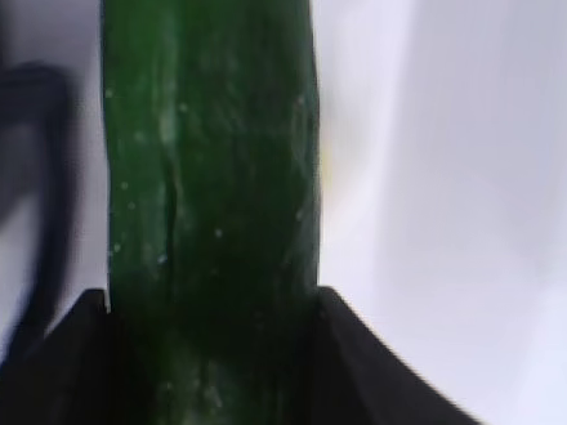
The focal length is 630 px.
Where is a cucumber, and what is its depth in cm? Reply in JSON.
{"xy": [210, 79], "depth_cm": 9.2}
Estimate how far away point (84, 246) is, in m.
0.242
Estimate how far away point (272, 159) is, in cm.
9.5
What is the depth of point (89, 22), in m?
0.221
